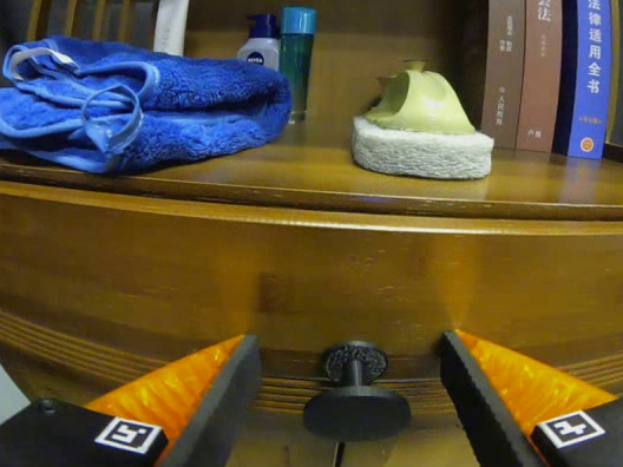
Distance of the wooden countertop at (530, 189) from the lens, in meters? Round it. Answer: 0.16
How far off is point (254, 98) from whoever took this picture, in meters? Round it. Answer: 0.25
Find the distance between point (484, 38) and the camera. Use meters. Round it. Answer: 0.27
